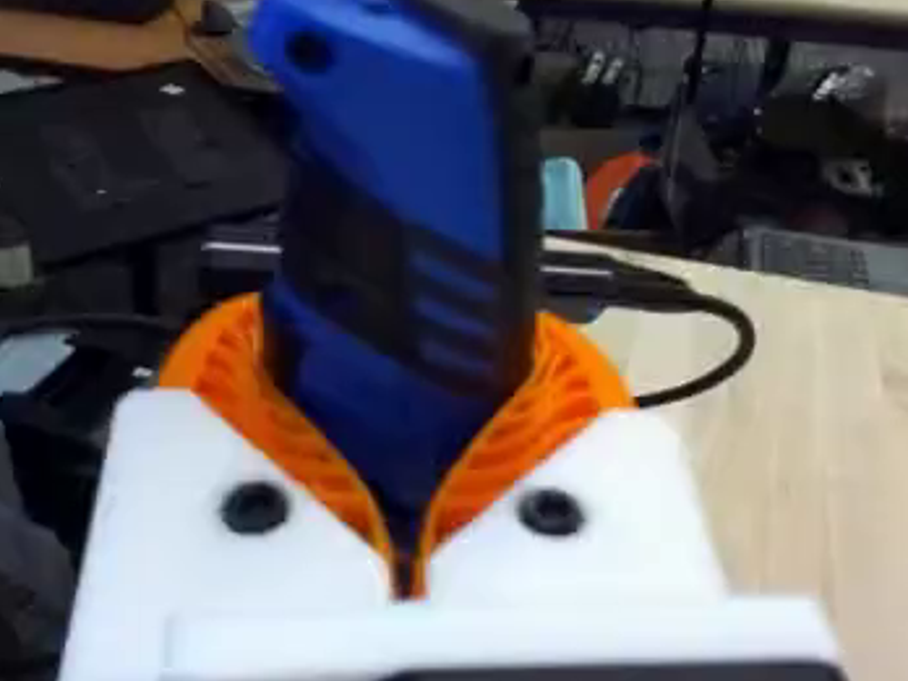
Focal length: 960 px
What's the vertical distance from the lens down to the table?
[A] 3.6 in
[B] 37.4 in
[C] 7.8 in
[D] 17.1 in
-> D
